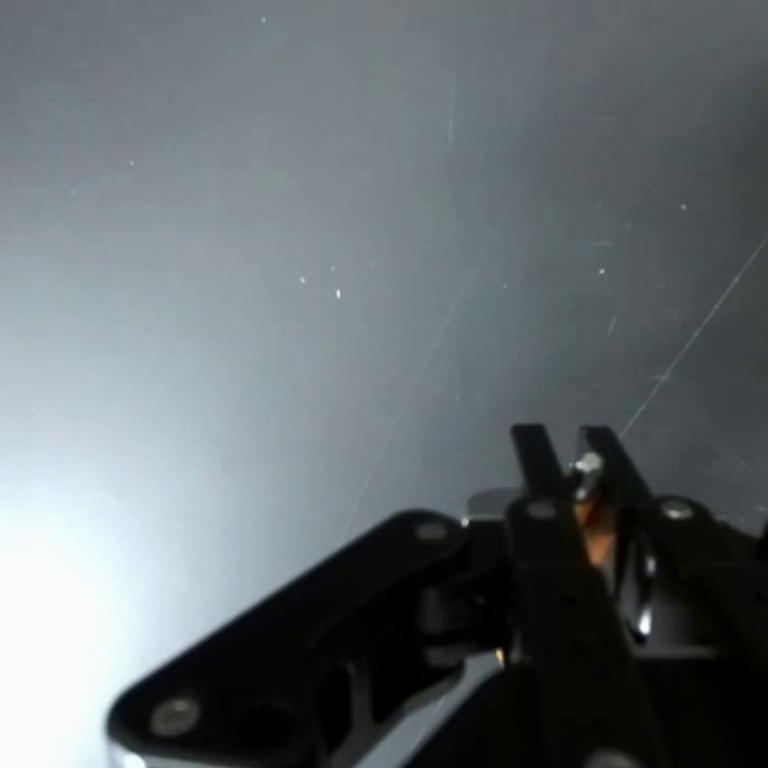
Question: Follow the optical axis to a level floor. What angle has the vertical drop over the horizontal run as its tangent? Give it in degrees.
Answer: 65

